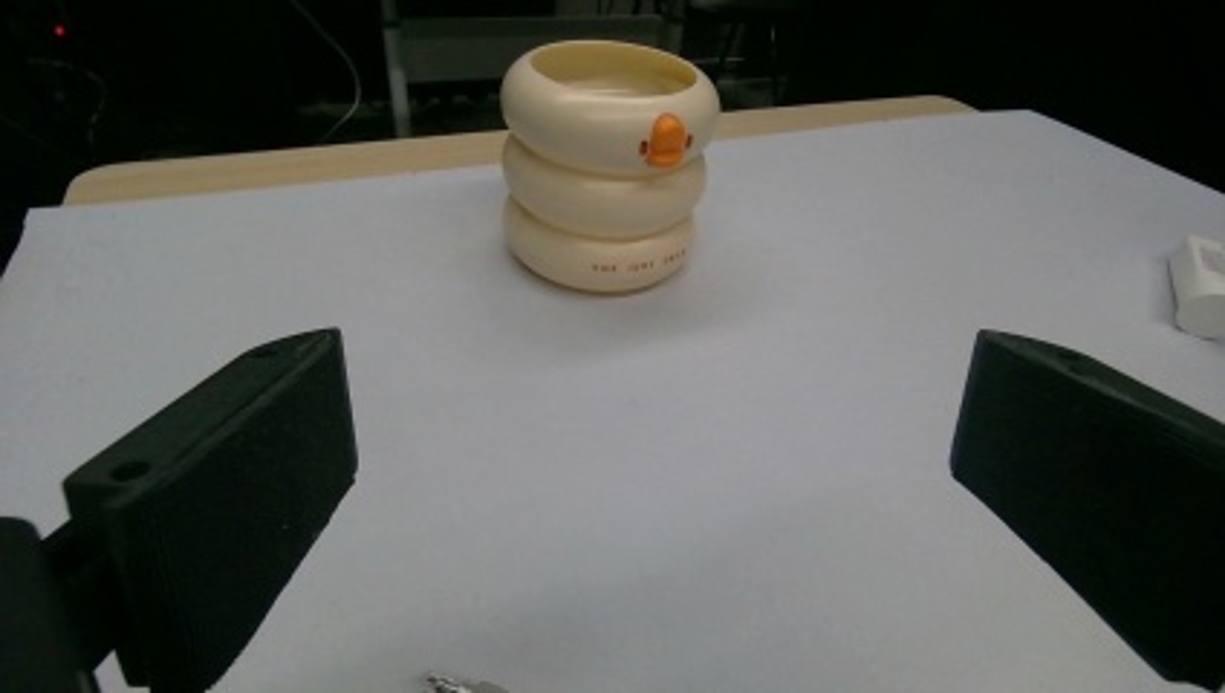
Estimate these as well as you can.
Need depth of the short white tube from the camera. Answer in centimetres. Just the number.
34.7
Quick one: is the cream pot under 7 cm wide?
No
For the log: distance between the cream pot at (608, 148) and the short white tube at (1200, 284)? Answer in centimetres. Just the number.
34.5
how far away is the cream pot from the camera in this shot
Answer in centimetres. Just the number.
26.5
